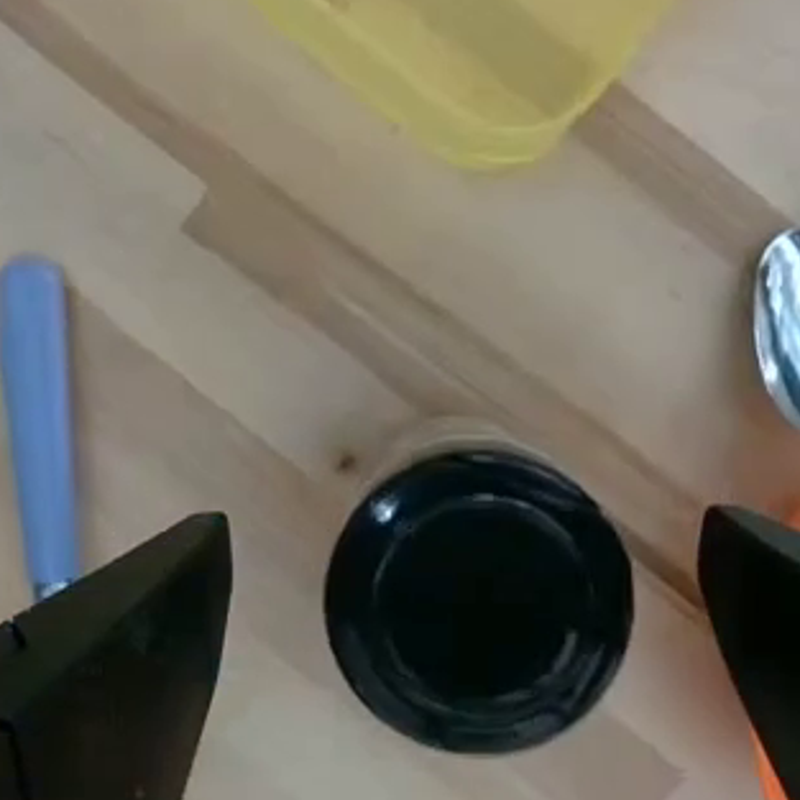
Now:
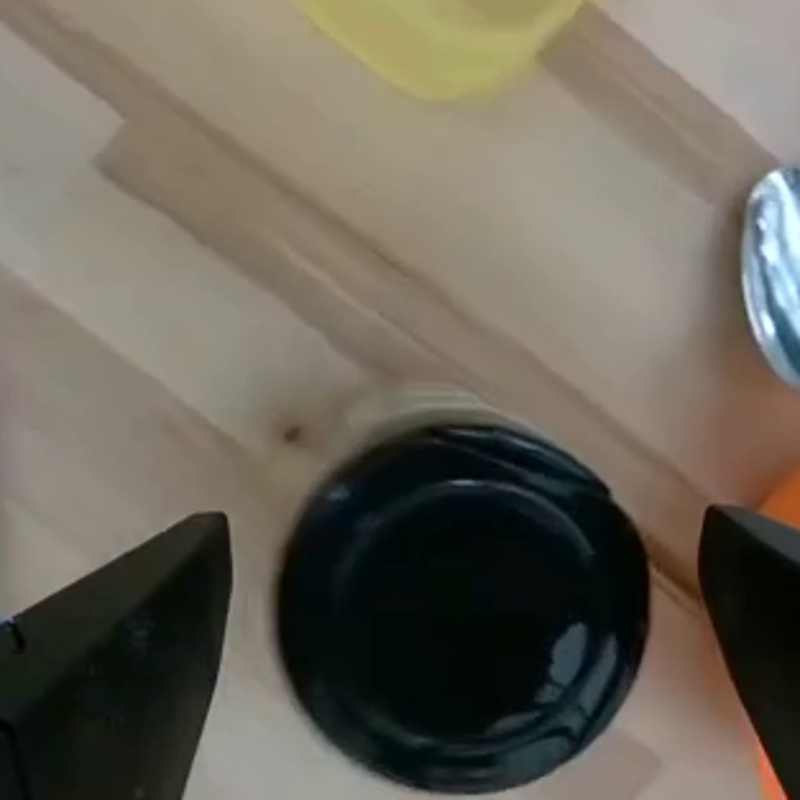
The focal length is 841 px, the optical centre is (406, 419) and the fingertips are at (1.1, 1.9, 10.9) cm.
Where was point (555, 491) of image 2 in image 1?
[554, 506]
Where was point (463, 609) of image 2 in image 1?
[476, 601]
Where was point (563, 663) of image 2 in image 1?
[561, 653]
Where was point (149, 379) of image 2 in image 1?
[222, 412]
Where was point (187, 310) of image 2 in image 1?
[257, 352]
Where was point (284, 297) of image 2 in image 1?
[344, 344]
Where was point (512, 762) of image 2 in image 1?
[515, 730]
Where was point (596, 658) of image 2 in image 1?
[587, 647]
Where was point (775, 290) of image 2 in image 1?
[782, 338]
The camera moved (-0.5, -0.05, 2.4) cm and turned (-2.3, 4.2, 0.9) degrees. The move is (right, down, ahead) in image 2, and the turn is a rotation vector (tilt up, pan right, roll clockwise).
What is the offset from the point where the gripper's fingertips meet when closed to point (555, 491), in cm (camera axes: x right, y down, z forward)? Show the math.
In image 1: (554, 506)
Lens distortion: small
Without the rotation = (554, 506) rotated by (2.3, -4.2, -0.9) degrees = (492, 469)
Parallax in x = 492 - 555 = -63 px
Pixels from centre = 492 - 406 = 86 px
Depth = (focal length · move right - pixels from centre · move ahead) / parallax = (841 · (-0.5) - 86 · 2.4) / (-63) = (-420.5 - 206.4) / (-63) = -626.9 / (-63) = 10.0 cm
Right of the camera = (x - centre x) · depth / focal length = (555 - 406) · 10.0 / 841 = 1.8 cm
Down from the camera = (y - centre y) · depth / focal length = (491 - 419) · 10.0 / 841 = 0.9 cm
Offset = (right, down, depth) - fingertips = (1.8, 0.9, 10.0) - (1.1, 1.9, 10.9) = (0.7, -1.0, -0.9) cm
Between the fingers? maybe
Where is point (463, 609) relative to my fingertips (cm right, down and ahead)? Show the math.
In image 1: (476, 601)
Lens distortion: small
Without the rotation = (476, 601) rotated by (2.3, -4.2, -0.9) degrees = (416, 565)
Parallax in x = 416 - 463 = -47 px
Pixels from centre = 416 - 406 = 10 px
Depth = (focal length · move right - pixels from centre · move ahead) / parallax = (841 · (-0.5) - 10 · 2.4) / (-47) = (-420.5 - 24) / (-47) = -444.5 / (-47) = 9.5 cm
Right of the camera = (x - centre x) · depth / focal length = (463 - 406) · 9.5 / 841 = 0.6 cm
Down from the camera = (y - centre y) · depth / focal length = (609 - 419) · 9.5 / 841 = 2.1 cm
Offset = (right, down, depth) - fingertips = (0.6, 2.1, 9.5) - (1.1, 1.9, 10.9) = (-0.5, 0.2, -1.4) cm
Between the fingers? yes
